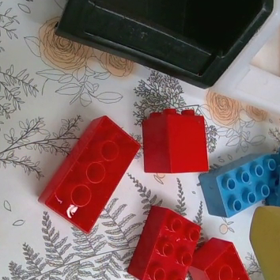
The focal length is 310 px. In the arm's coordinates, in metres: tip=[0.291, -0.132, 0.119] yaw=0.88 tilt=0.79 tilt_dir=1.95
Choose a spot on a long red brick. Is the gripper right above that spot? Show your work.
Long red brick: pixel (89, 172)
Spot straight below the gripper: (28, 201)
Offset right in the picture ~ 0.031 m
Offset up in the picture ~ 0.016 m
Picture right, in the arm's axes = (cos(yaw), sin(yaw)) = (cos(0.88), sin(0.88)) = (0.637, 0.771)
Picture up, in the arm's axes = (-sin(yaw), cos(yaw)) = (-0.771, 0.637)
Move = offset right * picture right + offset up * picture up = 0.031 * (0.637, 0.771) + 0.016 * (-0.771, 0.637) = (0.007, 0.034) m
Target = tip + move = (0.291, -0.132) + (0.007, 0.034) = (0.298, -0.098) m
Length of the move = sqrt(0.007**2 + 0.034**2) = 0.035 m
Lined up (within 0.02 m)? 0.035 >= 0.02, so no
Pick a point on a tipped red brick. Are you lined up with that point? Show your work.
Tipped red brick: pixel (175, 141)
Spot straight below the gripper: (28, 201)
Offset right in the picture ~ 0.088 m
Offset up in the picture ~ 0.036 m
Picture right, in the arm's axes = (cos(yaw), sin(yaw)) = (cos(0.88), sin(0.88)) = (0.637, 0.771)
Picture up, in the arm's axes = (-sin(yaw), cos(yaw)) = (-0.771, 0.637)
Move = offset right * picture right + offset up * picture up = 0.088 * (0.637, 0.771) + 0.036 * (-0.771, 0.637) = (0.028, 0.091) m
Target = tip + move = (0.291, -0.132) + (0.028, 0.091) = (0.319, -0.041) m
Length of the move = sqrt(0.028**2 + 0.091**2) = 0.095 m
Lined up (within 0.02 m)? 0.095 >= 0.02, so no
